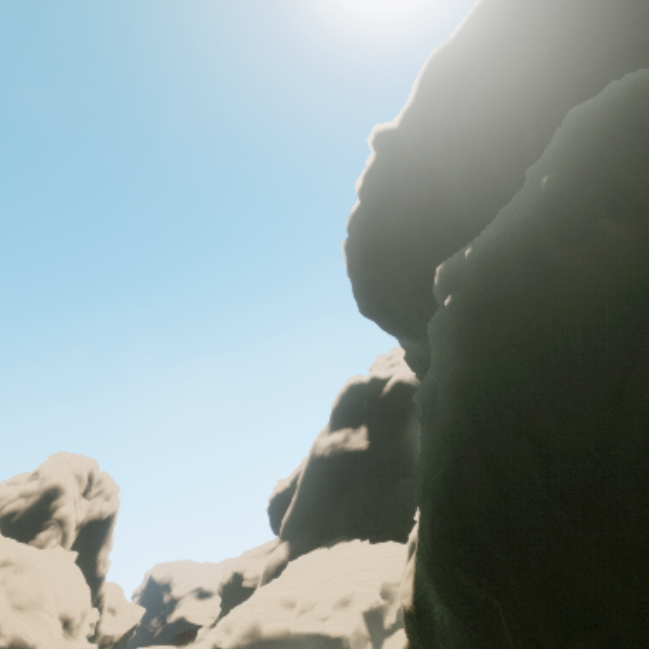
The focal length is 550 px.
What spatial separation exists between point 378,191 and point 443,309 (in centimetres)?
2775

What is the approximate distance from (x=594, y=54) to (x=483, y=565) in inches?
1055

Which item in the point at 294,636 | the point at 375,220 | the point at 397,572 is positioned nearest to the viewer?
the point at 375,220

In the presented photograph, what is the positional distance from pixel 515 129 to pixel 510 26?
6.74m

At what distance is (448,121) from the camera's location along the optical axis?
118ft

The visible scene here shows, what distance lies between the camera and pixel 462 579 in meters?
15.5

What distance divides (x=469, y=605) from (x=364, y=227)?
3259 cm

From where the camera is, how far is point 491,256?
1503 centimetres

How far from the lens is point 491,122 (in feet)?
108

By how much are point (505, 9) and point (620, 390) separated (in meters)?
28.9

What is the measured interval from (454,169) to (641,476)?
2843cm

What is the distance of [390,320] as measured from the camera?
156 ft

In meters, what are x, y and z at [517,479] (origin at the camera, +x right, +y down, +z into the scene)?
(4.89, 3.78, 14.98)

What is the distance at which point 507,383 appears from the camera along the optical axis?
14741mm

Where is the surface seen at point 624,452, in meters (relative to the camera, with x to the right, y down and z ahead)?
(7.20, 2.92, 14.17)

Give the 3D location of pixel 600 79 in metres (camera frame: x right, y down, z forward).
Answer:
(14.30, -12.88, 27.53)

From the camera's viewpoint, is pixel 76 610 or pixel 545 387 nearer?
pixel 545 387

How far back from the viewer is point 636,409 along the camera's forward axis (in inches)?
562

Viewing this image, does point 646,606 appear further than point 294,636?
No

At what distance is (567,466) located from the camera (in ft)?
46.9

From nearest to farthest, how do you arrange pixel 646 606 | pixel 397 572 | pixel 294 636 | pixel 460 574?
pixel 646 606
pixel 460 574
pixel 294 636
pixel 397 572

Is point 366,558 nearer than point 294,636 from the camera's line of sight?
No

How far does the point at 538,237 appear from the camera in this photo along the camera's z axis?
46.3 ft
